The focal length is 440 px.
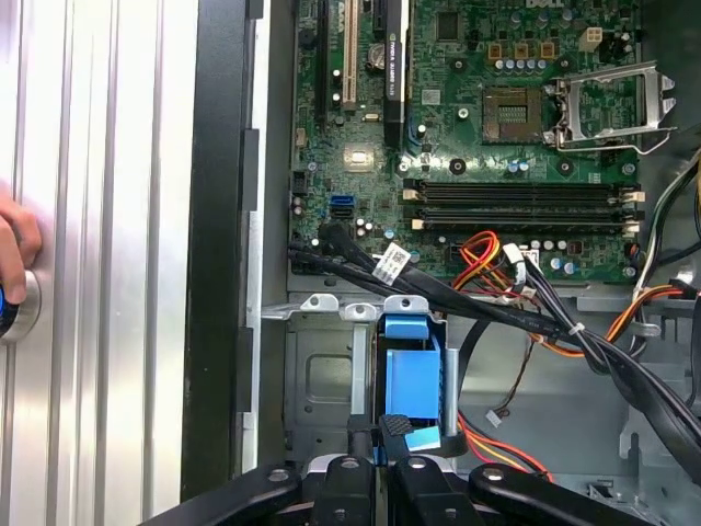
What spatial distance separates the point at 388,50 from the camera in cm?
25.0

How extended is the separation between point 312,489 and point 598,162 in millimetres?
301

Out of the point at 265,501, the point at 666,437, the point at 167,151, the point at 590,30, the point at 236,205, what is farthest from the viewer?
the point at 167,151

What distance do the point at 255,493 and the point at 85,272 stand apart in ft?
1.052

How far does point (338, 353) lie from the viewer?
0.327 metres

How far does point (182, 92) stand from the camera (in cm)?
35.0

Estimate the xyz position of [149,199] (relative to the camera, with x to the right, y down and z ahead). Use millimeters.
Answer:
(-160, -55, 348)

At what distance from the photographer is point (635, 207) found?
0.303 m

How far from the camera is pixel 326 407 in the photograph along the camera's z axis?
32.5 centimetres

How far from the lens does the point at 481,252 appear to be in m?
0.273

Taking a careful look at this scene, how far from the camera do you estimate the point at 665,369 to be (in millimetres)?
251

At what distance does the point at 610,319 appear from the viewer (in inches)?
12.12

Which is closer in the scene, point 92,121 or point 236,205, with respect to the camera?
point 236,205

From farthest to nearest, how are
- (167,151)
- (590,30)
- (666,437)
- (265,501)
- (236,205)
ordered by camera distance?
(167,151), (590,30), (666,437), (236,205), (265,501)

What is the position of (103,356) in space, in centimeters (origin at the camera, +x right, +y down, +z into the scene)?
(-19.6, 7.1, 34.7)

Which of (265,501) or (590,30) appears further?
(590,30)

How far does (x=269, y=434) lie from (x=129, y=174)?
0.768 feet

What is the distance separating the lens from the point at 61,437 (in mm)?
346

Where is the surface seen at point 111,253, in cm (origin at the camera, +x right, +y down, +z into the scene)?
(-19.1, -1.1, 34.9)

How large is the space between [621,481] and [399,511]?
292mm

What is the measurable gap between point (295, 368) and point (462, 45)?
0.883ft

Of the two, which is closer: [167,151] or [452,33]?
[452,33]

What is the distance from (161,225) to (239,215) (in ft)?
0.706
